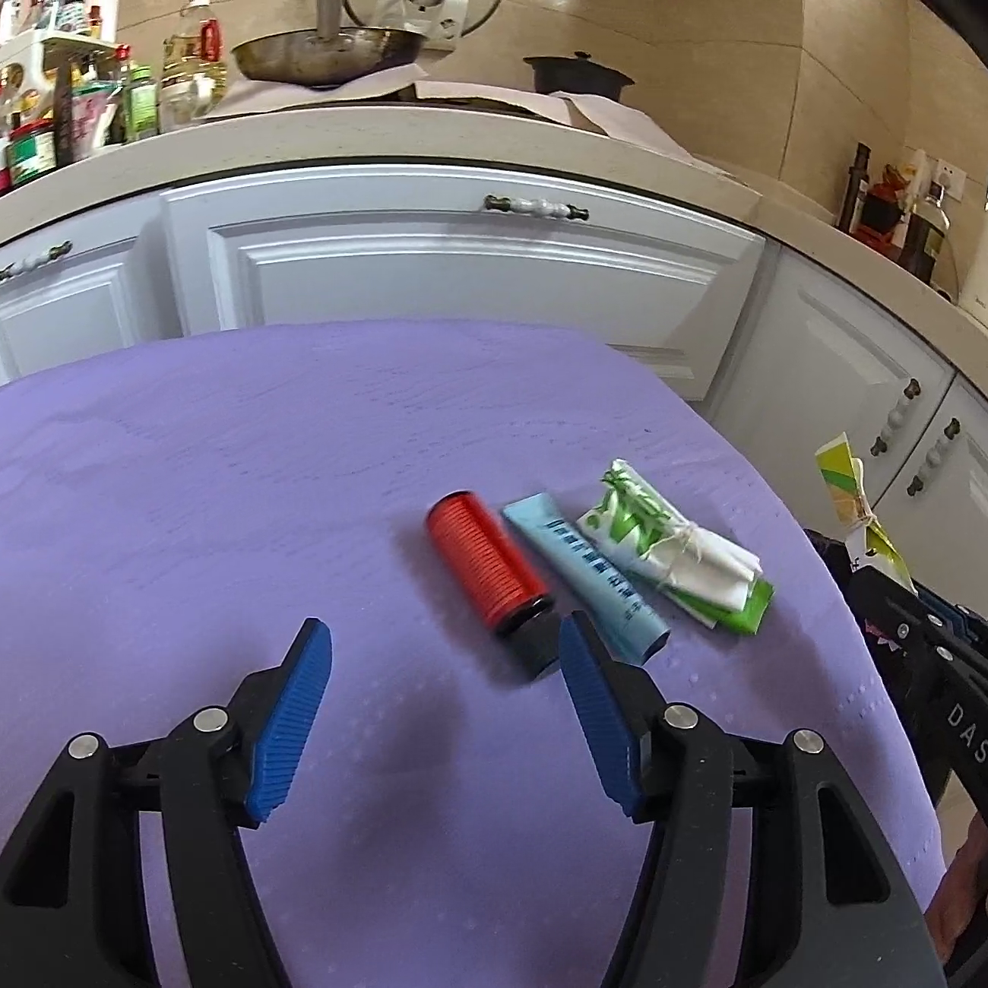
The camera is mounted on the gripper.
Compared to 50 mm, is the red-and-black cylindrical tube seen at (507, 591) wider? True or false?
False
